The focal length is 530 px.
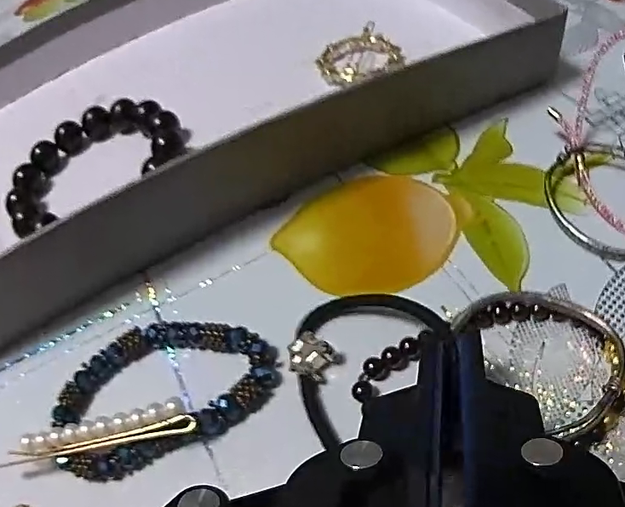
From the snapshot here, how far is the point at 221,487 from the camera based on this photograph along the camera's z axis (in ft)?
0.42

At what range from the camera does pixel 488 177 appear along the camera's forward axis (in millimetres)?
182

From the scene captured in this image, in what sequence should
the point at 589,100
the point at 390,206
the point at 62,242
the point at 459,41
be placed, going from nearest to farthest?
the point at 62,242, the point at 390,206, the point at 589,100, the point at 459,41

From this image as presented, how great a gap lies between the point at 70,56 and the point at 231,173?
19.7 cm

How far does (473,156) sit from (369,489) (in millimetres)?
146

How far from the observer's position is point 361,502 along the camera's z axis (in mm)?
74

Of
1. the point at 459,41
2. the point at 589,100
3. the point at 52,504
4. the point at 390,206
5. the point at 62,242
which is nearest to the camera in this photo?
the point at 52,504

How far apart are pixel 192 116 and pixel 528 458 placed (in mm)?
204

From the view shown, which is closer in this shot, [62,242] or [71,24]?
[62,242]

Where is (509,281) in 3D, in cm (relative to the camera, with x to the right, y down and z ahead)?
(6.0, 0.9, 15.2)

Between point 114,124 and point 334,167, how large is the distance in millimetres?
112

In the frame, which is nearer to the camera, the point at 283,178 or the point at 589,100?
the point at 283,178

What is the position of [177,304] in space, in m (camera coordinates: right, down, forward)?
(-0.045, 0.017, 0.169)

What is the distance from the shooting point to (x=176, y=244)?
0.18 meters

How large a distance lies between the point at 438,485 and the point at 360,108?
0.432 ft

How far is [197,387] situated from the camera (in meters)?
0.15

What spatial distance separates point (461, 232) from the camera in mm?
167

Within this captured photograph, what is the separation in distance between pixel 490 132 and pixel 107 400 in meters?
0.17

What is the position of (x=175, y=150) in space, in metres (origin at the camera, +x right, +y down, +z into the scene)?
(-0.056, -0.039, 0.203)

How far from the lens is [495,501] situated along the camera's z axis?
0.223 feet

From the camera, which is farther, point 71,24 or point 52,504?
point 71,24

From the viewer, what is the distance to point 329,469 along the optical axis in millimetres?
79

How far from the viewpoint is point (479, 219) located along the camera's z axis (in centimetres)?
17.0
